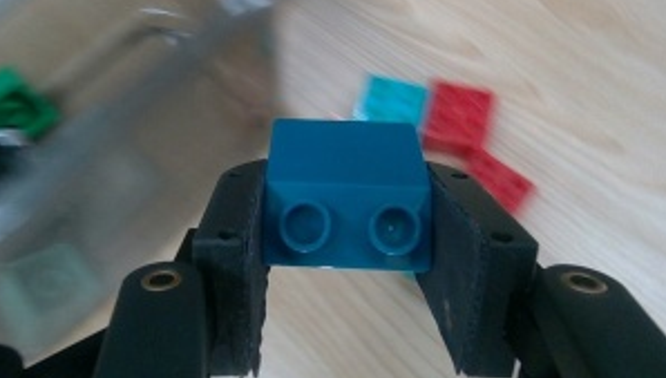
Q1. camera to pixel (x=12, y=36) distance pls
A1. I'd estimate 288 mm.

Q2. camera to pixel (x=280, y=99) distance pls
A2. I'd estimate 269 mm.

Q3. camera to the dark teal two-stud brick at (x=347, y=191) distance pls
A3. I'd estimate 95 mm.

